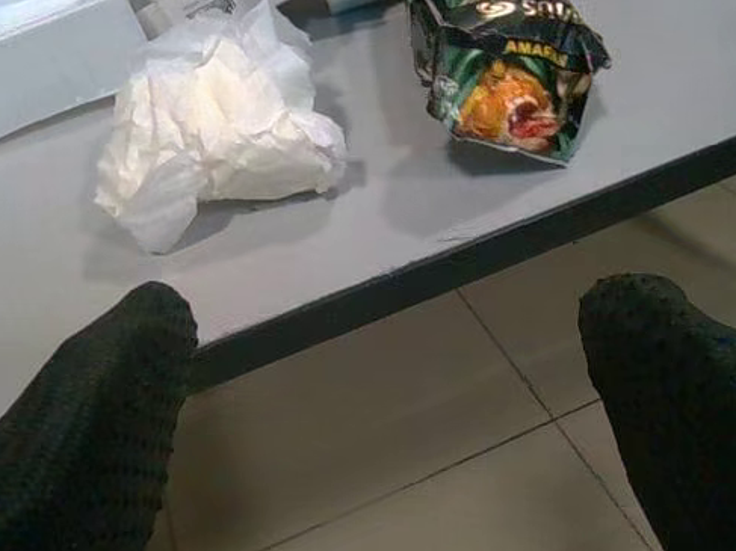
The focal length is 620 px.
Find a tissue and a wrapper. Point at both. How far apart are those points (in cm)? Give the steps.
Tissue: at (219, 130), depth ~ 17.0 cm
Wrapper: at (504, 46), depth ~ 16.4 cm
Difference in the image plane ~ 8.0 cm
Depth difference = 17.0 - 16.4 = 0.6 cm
Straight-line distance = sqrt(difference in the image plane**2 + depth difference**2) = sqrt(8.0**2 + 0.6**2) = 8.0 cm
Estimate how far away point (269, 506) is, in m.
0.84
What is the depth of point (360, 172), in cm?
18.9
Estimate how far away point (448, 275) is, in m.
0.17
